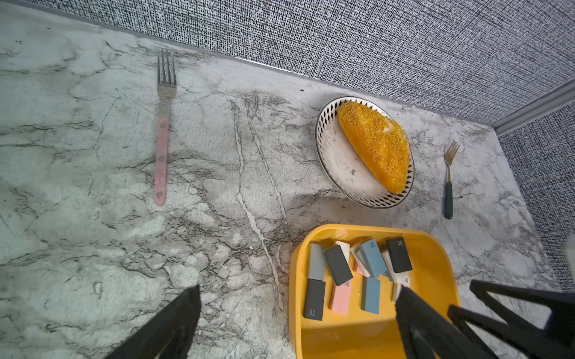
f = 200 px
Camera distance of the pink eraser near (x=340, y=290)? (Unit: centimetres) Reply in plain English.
It's about 27.6 cm away.
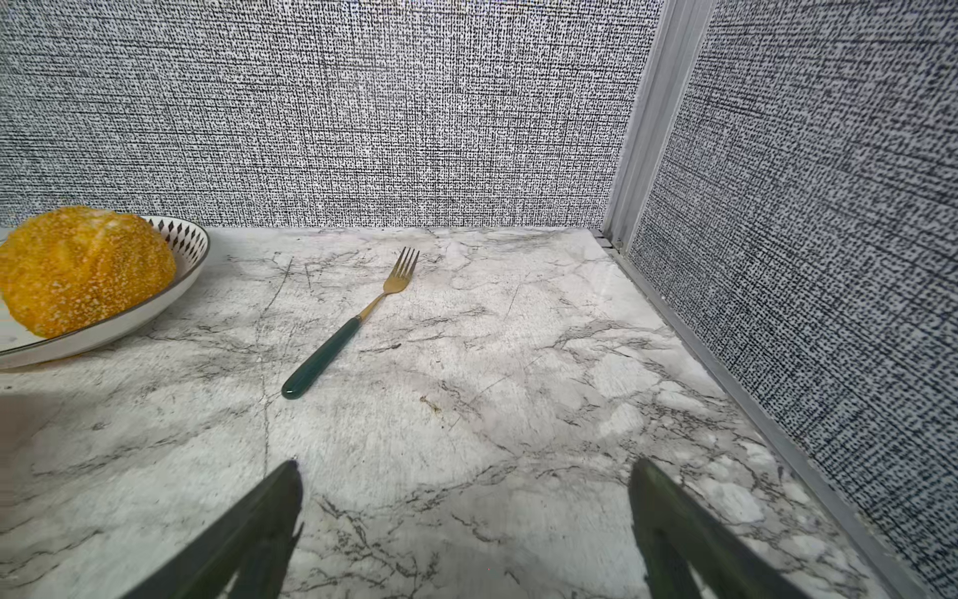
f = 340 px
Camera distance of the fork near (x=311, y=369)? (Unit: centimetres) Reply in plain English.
It's about 25.6 cm away.
